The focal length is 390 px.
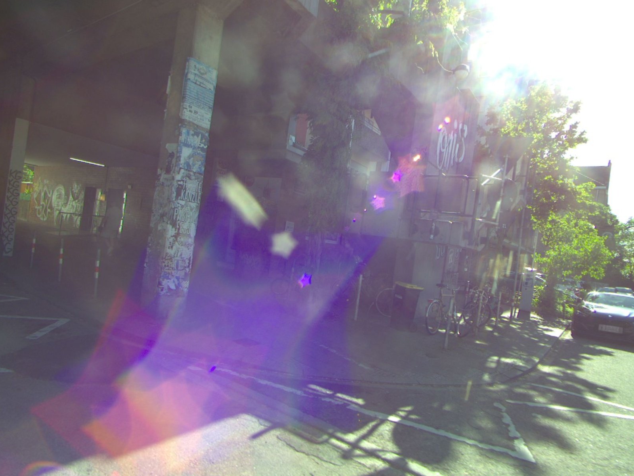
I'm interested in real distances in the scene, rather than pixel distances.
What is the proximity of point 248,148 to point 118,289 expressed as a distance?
576cm

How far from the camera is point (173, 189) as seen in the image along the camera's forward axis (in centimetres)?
588

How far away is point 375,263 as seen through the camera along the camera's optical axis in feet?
35.9

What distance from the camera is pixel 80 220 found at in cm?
1743

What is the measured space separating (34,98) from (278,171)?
263 inches

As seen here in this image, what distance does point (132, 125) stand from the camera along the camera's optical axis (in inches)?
505

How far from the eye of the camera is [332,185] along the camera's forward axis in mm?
7891

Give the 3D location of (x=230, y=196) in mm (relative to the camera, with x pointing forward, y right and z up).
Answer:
(13189, -2877, 1334)

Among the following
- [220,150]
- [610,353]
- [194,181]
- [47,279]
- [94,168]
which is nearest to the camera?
[194,181]

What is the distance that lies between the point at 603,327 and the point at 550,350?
341 centimetres

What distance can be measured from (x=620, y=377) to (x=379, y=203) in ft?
17.5

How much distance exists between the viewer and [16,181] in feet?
34.8

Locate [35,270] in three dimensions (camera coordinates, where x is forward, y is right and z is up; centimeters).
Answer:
(908, -641, -72)

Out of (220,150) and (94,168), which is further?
(94,168)

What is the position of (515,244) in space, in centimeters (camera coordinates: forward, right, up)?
(3465, 1787, -57)

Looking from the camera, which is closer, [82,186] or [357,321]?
[357,321]

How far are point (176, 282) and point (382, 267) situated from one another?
6327 millimetres

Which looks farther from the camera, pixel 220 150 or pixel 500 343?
pixel 220 150

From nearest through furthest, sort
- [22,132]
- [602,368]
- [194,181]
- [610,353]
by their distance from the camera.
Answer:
[194,181] < [602,368] < [610,353] < [22,132]

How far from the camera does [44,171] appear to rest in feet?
75.5

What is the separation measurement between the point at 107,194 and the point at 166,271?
1471 centimetres

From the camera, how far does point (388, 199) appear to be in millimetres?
8016

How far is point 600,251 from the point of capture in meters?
14.9
